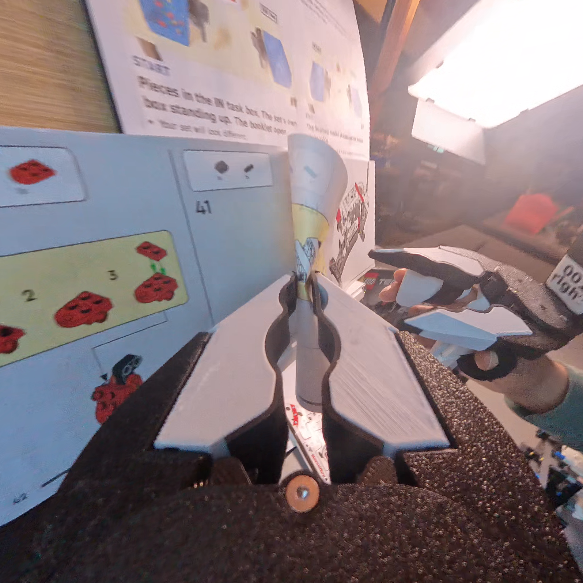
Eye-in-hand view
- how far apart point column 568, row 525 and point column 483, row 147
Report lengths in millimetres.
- About 605 millimeters.
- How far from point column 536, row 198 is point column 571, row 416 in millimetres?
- My estimate is 3139 millimeters.
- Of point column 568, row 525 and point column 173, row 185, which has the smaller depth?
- Point column 173, row 185 is closest.
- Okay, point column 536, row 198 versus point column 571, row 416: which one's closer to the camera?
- Point column 571, row 416 sits closer.
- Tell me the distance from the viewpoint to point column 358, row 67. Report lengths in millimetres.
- Roughly 306 millimeters from the viewpoint.
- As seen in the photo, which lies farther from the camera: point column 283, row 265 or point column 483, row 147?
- Point column 483, row 147 is the more distant one.
